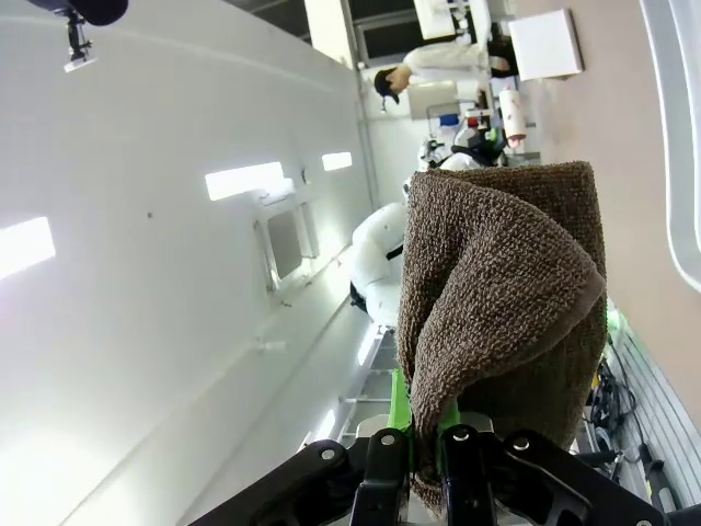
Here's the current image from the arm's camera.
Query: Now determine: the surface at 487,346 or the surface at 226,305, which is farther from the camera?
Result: The surface at 226,305.
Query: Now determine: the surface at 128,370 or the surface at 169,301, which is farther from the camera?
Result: The surface at 169,301.
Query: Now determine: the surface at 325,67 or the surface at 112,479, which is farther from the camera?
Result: The surface at 325,67.
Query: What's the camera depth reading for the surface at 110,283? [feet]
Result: 5.9 ft.
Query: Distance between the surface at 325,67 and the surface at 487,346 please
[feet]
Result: 17.8 ft.
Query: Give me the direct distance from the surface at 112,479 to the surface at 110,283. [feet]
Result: 3.3 ft.
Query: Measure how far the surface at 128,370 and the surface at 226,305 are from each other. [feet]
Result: 3.1 ft.
